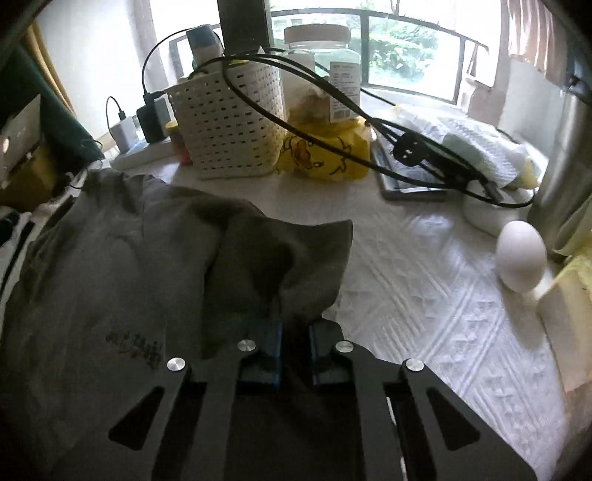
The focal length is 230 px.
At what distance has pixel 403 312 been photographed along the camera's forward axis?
11.7cm

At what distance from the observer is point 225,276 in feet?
0.440

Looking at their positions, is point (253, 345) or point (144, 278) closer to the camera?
point (253, 345)

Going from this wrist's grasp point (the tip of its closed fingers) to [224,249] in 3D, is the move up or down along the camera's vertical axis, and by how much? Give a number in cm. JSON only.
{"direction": "up", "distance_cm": 3.4}

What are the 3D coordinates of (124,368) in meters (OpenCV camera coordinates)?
(-0.107, 0.078, 0.098)

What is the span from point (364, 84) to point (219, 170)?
5.371 feet

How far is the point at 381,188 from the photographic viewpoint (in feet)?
0.615

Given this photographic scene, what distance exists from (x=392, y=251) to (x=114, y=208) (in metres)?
0.308

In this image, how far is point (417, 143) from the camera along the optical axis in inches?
5.39

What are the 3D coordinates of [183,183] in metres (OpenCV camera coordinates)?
(-0.129, -0.073, 0.238)

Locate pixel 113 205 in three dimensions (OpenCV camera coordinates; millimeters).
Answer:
(-233, -52, 222)

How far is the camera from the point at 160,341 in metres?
0.114

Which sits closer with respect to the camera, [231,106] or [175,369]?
[175,369]

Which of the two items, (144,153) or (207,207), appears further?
(144,153)

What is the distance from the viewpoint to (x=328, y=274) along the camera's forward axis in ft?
0.390

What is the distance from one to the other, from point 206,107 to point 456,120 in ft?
0.800

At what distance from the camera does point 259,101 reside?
16.8 cm

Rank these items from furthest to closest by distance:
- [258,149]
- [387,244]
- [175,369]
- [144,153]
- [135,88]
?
1. [135,88]
2. [144,153]
3. [258,149]
4. [387,244]
5. [175,369]

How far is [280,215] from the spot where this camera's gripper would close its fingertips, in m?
0.080

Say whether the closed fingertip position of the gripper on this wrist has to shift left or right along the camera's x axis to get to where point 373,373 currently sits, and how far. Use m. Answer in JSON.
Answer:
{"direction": "right", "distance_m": 0.025}

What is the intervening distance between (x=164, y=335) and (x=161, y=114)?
320mm

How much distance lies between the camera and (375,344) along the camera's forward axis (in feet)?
0.354

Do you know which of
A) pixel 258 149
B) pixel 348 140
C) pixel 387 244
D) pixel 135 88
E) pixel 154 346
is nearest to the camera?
pixel 154 346

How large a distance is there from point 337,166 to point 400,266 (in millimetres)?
97

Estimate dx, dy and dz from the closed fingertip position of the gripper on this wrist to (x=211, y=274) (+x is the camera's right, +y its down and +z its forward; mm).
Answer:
(-53, -18, 7)

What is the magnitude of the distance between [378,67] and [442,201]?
1.663 meters

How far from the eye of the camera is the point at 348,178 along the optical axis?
0.189 m
